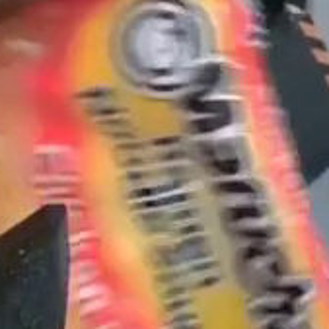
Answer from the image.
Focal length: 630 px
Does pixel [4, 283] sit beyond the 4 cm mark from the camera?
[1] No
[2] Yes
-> 2
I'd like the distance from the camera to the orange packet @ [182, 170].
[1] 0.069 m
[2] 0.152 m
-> 2
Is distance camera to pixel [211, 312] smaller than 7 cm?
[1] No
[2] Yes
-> 1
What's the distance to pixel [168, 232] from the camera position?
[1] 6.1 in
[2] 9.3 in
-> 1
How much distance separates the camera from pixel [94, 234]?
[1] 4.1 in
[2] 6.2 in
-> 2
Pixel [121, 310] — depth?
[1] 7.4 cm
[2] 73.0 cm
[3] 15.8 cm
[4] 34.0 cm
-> 3
